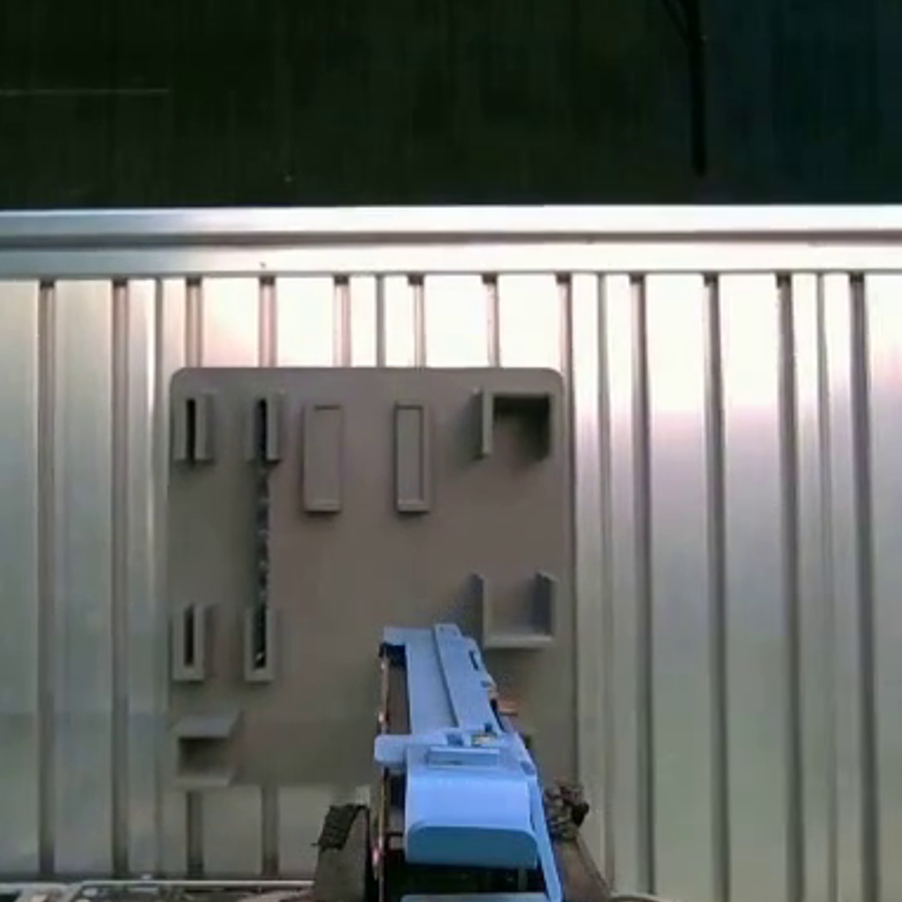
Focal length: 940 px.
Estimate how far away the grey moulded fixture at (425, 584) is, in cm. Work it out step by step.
Actual size ≈ 21.7 cm
Endpoints: (163, 584), (575, 584)
Apparent size = 575 − 163 = 412 px
Distance from the camera = focal length × actual size / apparent size = 940 × 21.7 / 412 = 49.5 cm
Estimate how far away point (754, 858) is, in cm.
49.4
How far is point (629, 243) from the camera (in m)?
0.501
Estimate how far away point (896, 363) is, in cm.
50.0
